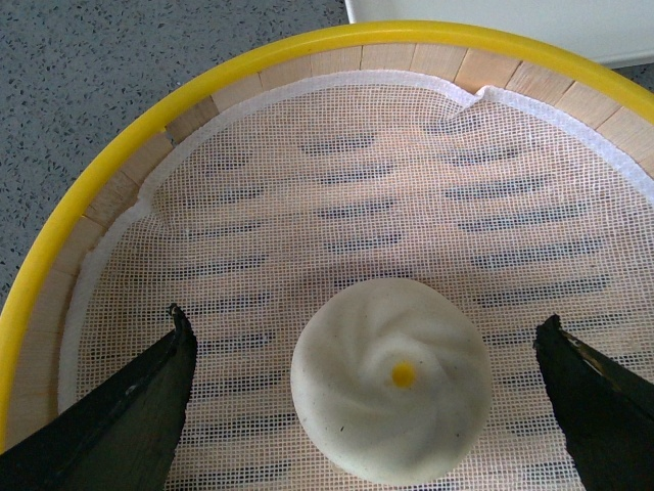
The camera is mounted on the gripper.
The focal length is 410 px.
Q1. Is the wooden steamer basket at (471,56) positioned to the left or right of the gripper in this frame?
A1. Right

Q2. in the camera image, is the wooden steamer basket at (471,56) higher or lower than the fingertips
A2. Higher

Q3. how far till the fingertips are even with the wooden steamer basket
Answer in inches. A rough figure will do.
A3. 3 inches

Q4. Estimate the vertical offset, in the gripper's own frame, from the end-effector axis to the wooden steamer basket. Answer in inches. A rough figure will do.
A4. Up by 2 inches

